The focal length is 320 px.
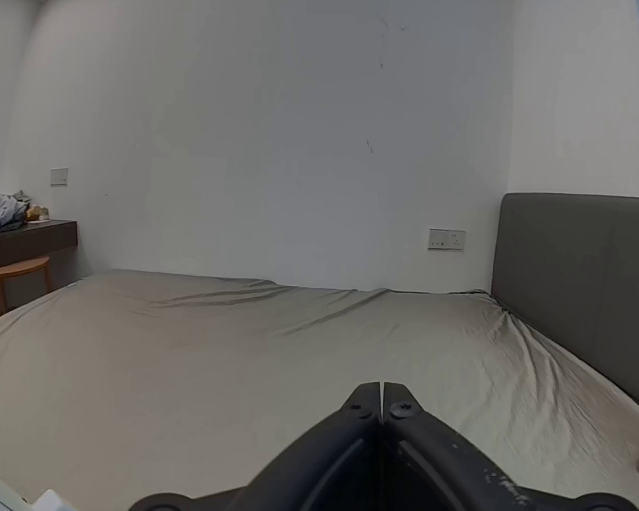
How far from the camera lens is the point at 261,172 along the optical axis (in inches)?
54.71

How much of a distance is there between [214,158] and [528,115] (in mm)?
1435

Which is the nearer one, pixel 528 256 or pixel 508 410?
pixel 508 410

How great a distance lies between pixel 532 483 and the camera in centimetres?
35.0

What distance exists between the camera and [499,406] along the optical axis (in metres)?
0.572

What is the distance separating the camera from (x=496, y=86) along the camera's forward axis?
3.993ft

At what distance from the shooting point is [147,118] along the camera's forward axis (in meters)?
1.382

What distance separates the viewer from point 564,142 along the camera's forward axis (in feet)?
2.822

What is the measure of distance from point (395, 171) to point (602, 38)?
1.006 metres

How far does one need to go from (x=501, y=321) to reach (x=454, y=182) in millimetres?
661

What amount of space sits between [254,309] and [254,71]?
3.416ft

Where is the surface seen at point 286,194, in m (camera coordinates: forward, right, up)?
(1.400, -0.152, 0.267)

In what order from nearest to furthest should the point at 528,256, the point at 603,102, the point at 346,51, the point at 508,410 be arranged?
the point at 508,410 < the point at 603,102 < the point at 528,256 < the point at 346,51

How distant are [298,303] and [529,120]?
125.9 cm

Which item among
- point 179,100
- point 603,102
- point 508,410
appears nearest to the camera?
point 508,410

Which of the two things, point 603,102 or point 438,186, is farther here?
point 438,186

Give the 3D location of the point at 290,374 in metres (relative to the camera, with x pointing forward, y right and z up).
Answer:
(0.751, -0.080, -0.288)

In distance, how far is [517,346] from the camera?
2.750 feet

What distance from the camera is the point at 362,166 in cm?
135.3

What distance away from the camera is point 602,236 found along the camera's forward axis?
0.624m

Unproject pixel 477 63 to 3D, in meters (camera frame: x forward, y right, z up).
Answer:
(1.207, 0.713, 0.933)

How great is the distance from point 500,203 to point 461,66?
2.268 feet
